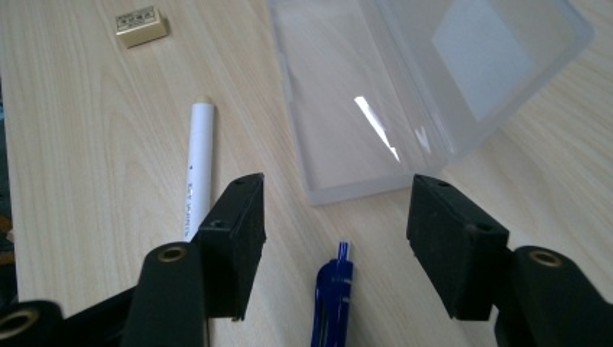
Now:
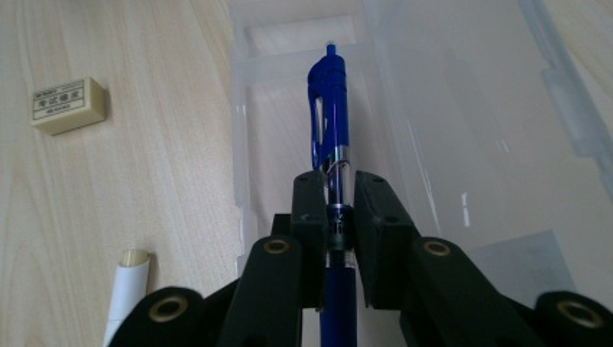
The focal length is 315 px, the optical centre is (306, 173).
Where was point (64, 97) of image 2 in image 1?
[139, 17]
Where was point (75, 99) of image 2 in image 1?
[148, 17]
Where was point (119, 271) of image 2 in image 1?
[194, 107]
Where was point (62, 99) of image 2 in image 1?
[138, 18]
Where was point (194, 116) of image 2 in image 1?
[234, 27]
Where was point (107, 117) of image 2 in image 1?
[169, 34]
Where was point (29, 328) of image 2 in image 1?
[128, 158]
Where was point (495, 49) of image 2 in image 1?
out of view
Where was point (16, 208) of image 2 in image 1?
[107, 92]
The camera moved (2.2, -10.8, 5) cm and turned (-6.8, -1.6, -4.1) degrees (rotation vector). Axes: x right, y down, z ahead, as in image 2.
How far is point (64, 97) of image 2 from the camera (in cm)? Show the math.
Same point in image 1: (139, 17)
Lens distortion: small
Corrected for the turn = (139, 17) rotated by (6.8, 1.6, 4.1) degrees = (152, -42)
Shift in y = -42 - 97 = -139 px
Pixels from centre = -42 - 173 = -215 px
Depth = (focal length * move down - pixels from centre * move ahead) / shift = (315 * (-10.8) - (-215) * 5) / (-139) = (-3402 - (-1075)) / (-139) = -2327 / (-139) = 16.7 cm
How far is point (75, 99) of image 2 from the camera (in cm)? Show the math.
Same point in image 1: (148, 17)
Lens distortion: small
Corrected for the turn = (148, 17) rotated by (6.8, 1.6, 4.1) degrees = (162, -42)
Shift in y = -42 - 99 = -141 px
Pixels from centre = -42 - 173 = -215 px
Depth = (focal length * move down - pixels from centre * move ahead) / shift = (315 * (-10.8) - (-215) * 5) / (-141) = (-3402 - (-1075)) / (-141) = -2327 / (-141) = 16.5 cm
